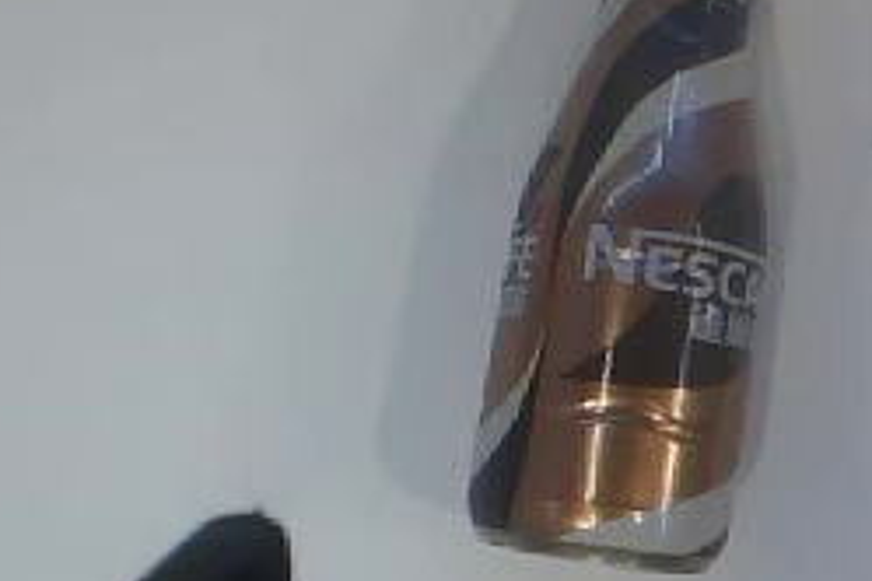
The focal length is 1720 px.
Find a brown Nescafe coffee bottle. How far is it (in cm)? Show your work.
Pixel: (621, 376)
Endpoints: (530, 179), (765, 218)
Span in pixels = √((765 − 530)² + (218 − 179)²) = 238 px
Physical span ≈ 5.2 cm
Depth = focal length × physical span ÷ span in pixels = 1720 × 5.2 ÷ 238 = 37.6 cm
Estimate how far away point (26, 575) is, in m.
0.389
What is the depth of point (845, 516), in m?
0.413
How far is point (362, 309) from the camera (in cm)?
40.5
